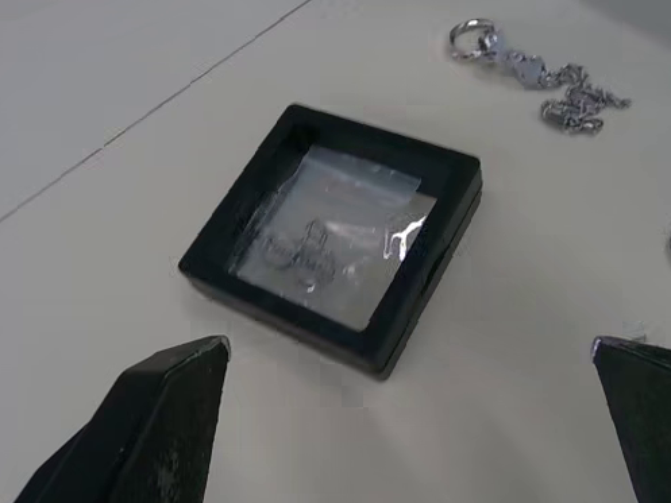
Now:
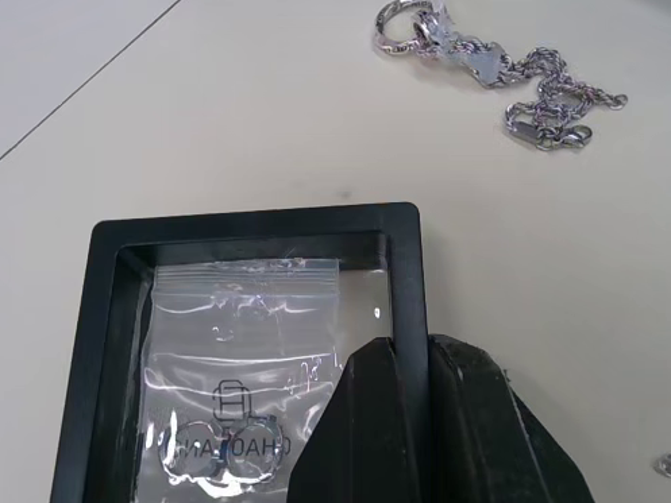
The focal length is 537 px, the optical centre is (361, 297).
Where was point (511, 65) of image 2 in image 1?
[548, 73]
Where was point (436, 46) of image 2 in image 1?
[494, 55]
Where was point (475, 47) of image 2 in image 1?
[523, 58]
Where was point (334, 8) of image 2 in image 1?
[416, 24]
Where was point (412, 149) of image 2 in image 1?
[470, 126]
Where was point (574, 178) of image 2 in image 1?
[588, 153]
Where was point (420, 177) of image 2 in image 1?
[475, 145]
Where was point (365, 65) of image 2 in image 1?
[438, 66]
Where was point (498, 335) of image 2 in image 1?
[525, 252]
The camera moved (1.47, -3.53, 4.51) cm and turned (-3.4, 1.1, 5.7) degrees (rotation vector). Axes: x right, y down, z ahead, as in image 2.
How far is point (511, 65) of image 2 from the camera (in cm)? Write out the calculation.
Match in image 1: (548, 73)
Lens distortion: small
Corrected for the turn = (548, 73) rotated by (3.4, -1.1, -5.7) degrees = (516, 19)
Parallax in y = 19 − 65 = -46 px
Pixels from centre = 19 − 297 = -278 px
Depth = (focal length × move down − pixels from centre × move ahead) ÷ parallax = (537 × (-3.53) − (-278) × 4.51) ÷ (-46) = (-1895.61 − (-1253.78)) ÷ (-46) = -641.83 ÷ (-46) = 14.0 cm
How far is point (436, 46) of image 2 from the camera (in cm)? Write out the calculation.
Match in image 1: (494, 55)
Lens distortion: small
Corrected for the turn = (494, 55) rotated by (3.4, -1.1, -5.7) degrees = (460, 5)
Parallax in y = 5 − 46 = -41 px
Pixels from centre = 5 − 297 = -292 px
Depth = (focal length × move down − pixels from centre × move ahead) ÷ parallax = (537 × (-3.53) − (-292) × 4.51) ÷ (-41) = (-1895.61 − (-1316.92)) ÷ (-41) = -578.69 ÷ (-41) = 14.1 cm
